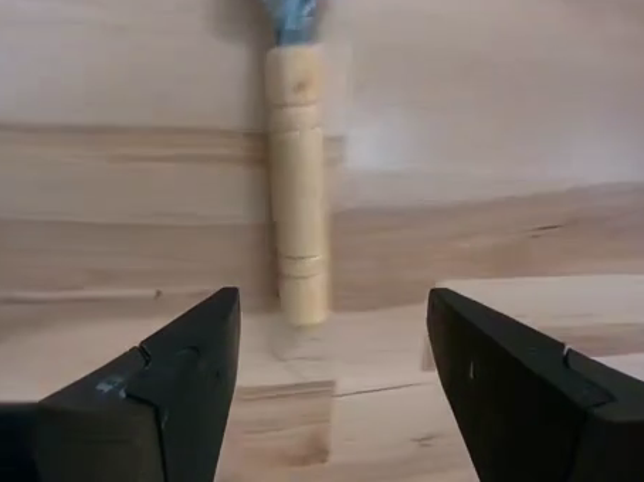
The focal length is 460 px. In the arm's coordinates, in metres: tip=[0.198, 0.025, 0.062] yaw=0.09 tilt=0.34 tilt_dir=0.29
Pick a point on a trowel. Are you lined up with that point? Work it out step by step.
Trowel: at (298, 185)
Where the gripper would land: (258, 234)
Offset right in the picture ~ 0.012 m
Offset up in the picture ~ 0.020 m
Picture right, in the arm's axes = (cos(yaw), sin(yaw)) = (cos(0.09), sin(0.09)) = (0.996, 0.090)
Picture up, in the arm's axes = (-sin(yaw), cos(yaw)) = (-0.090, 0.996)
Move = offset right * picture right + offset up * picture up = 0.012 * (0.996, 0.090) + 0.020 * (-0.090, 0.996) = (0.010, 0.021) m
Goal = tip + move = (0.198, 0.025) + (0.010, 0.021) = (0.208, 0.046) m
Length of the move = sqrt(0.010**2 + 0.021**2) = 0.023 m
Lined up (within 0.02 m)? 0.023 >= 0.02, so no
